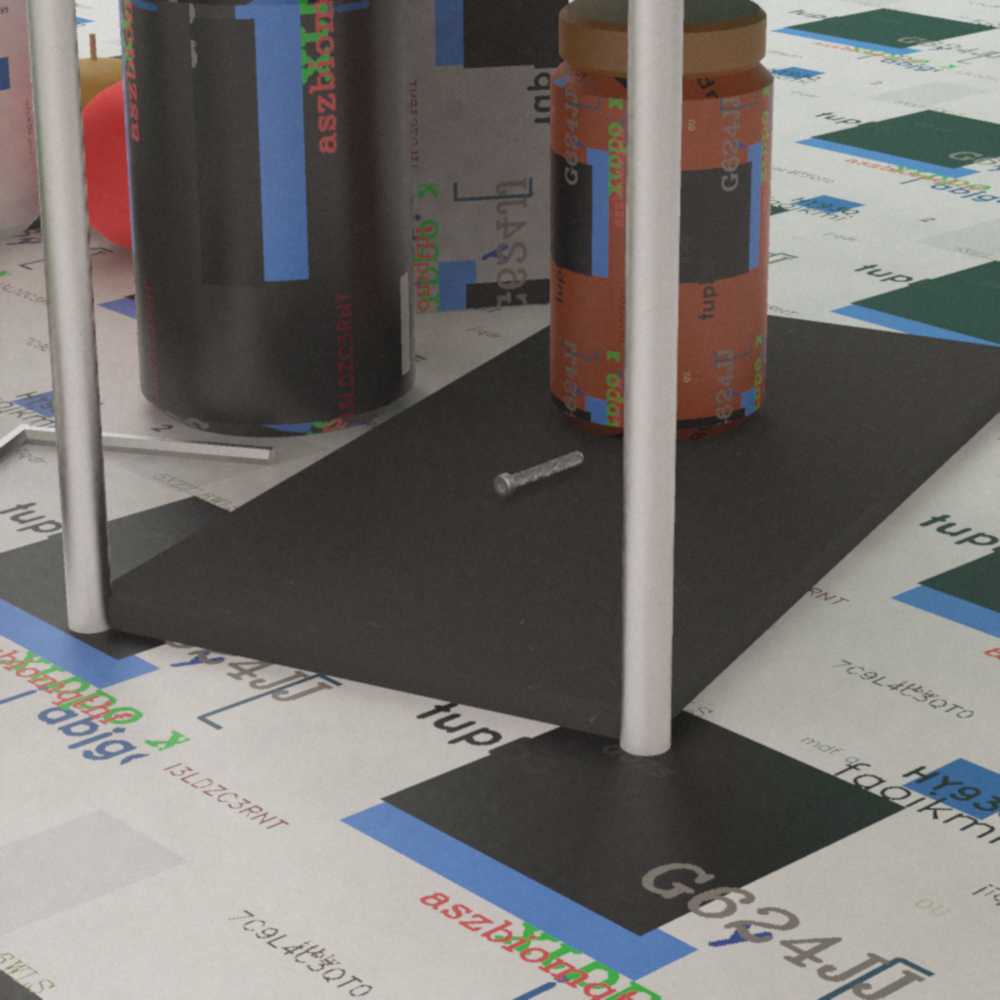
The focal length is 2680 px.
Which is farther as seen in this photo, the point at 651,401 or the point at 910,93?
the point at 910,93

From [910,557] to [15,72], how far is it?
1.459ft

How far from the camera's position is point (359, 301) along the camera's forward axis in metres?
0.795

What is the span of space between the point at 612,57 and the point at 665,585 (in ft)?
0.667

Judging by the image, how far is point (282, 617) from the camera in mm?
656

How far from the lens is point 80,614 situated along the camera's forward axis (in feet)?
2.187

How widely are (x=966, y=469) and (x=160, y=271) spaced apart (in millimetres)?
244

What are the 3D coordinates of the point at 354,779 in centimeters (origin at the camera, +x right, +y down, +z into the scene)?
(-3.2, 6.2, 59.2)

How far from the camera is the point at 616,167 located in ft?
2.437

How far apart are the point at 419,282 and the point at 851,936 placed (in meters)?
0.437

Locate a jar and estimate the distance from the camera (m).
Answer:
(708, 216), 0.747 m

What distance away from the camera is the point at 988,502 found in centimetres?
75.0

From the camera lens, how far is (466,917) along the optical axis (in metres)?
0.534

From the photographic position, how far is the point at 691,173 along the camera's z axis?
0.741 metres

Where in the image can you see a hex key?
[145, 446]

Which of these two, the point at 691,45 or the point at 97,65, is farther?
the point at 97,65

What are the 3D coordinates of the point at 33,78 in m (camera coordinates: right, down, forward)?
(-0.108, -0.098, 0.621)

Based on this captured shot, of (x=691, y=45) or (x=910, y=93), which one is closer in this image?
(x=691, y=45)

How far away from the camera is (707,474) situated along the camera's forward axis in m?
0.749
